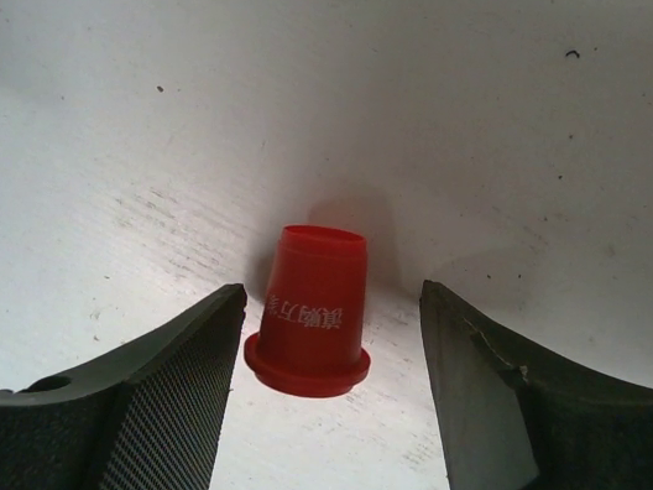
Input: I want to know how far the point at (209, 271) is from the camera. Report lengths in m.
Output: 0.155
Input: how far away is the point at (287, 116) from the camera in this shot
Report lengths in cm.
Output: 13.5
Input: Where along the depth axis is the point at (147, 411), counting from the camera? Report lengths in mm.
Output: 78
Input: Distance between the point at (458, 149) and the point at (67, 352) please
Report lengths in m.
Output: 0.149
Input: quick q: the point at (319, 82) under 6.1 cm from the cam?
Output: No.
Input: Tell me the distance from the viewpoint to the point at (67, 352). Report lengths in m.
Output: 0.173
